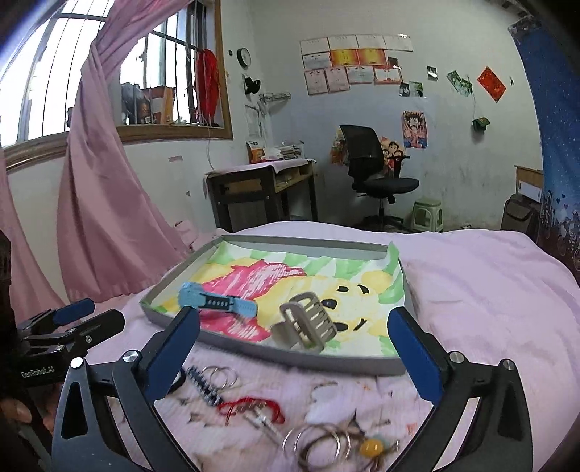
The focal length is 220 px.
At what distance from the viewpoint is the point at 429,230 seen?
173.3 centimetres

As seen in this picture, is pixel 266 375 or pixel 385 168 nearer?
pixel 266 375

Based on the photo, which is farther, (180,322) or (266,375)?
(266,375)

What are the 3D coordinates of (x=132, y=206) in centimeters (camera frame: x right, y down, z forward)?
(-49.9, -12.0, 56.1)

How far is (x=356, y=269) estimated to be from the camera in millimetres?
373

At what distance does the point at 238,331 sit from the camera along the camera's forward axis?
256 mm

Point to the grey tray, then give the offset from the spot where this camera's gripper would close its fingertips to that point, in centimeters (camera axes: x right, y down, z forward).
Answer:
(290, 358), offset (-0.2, 7.3, 6.7)

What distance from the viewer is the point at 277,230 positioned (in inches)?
23.79

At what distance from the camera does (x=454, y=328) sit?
21.2cm

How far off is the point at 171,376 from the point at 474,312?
0.346 metres

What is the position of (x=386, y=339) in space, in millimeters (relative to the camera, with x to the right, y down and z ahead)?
(110, 110, 226)

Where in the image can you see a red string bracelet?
[254, 409]

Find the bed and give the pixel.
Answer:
[489,261]

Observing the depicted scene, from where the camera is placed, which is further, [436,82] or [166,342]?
[436,82]

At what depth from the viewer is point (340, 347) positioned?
22.6 centimetres

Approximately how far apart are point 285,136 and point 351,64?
1044mm

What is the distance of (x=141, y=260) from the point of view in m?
0.571

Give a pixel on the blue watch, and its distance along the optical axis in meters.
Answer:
(218,303), 0.269 meters

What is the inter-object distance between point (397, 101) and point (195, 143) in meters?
1.811

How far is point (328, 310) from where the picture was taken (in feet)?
0.938

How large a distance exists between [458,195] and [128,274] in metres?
2.552

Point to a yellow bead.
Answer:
[372,448]
